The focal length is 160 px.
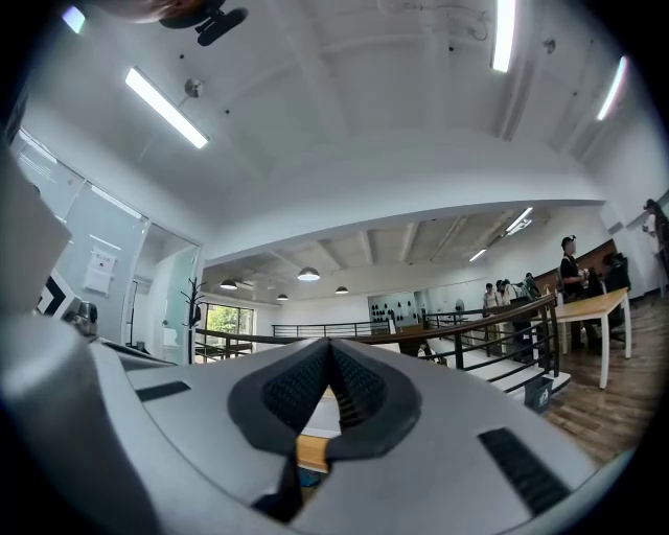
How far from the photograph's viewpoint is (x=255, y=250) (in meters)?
2.246

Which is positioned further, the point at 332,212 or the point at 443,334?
the point at 332,212

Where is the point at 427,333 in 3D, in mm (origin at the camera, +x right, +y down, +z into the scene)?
(837, 636, 1239)

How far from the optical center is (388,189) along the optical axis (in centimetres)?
179.3

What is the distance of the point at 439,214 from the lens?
1.610 meters

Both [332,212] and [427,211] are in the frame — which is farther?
[332,212]

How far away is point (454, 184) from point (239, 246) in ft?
10.260

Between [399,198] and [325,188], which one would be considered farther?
[325,188]

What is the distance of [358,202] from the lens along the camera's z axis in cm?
186.3

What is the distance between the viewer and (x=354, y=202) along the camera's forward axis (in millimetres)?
1875

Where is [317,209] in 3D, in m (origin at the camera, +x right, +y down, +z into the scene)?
(-0.224, -0.715, 2.021)

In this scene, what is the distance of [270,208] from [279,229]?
1.703ft

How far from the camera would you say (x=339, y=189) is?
2.023 meters

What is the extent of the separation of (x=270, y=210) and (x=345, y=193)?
3.947ft

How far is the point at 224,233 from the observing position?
8.372 ft

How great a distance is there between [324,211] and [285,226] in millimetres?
576

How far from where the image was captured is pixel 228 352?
71.27 inches

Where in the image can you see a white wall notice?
(102,271)
